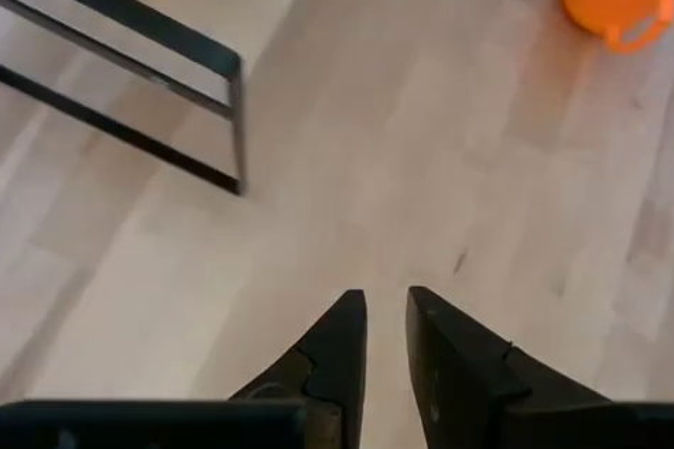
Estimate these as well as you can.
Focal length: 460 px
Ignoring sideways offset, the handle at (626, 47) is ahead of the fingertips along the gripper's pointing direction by 13.9 in.
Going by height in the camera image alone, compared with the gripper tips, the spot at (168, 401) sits lower.
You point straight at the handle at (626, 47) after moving 10.1 in to the right and 2.8 in up.
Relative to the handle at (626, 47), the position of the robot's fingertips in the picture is lower.
